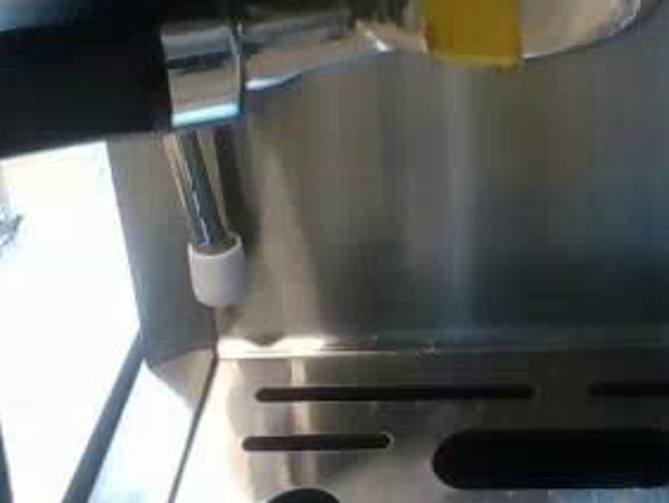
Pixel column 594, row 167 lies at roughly 32 cm from the camera.
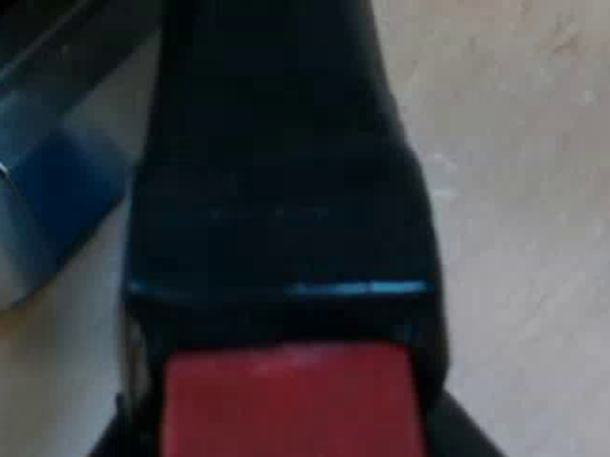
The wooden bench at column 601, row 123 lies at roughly 33 cm from the camera.
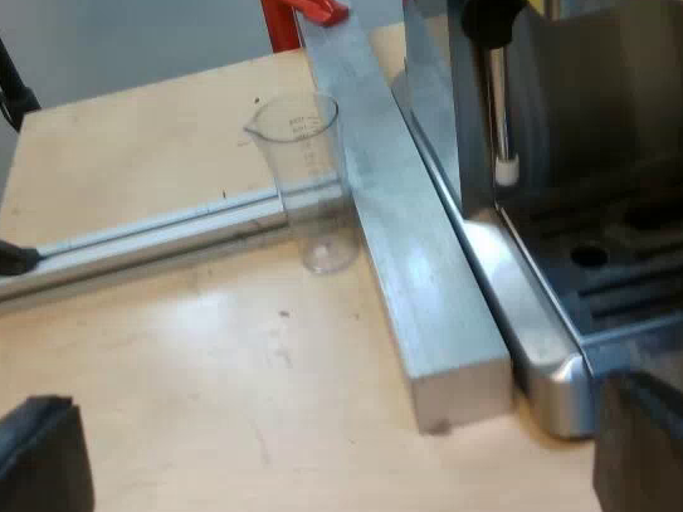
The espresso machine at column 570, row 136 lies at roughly 43 cm from the camera.
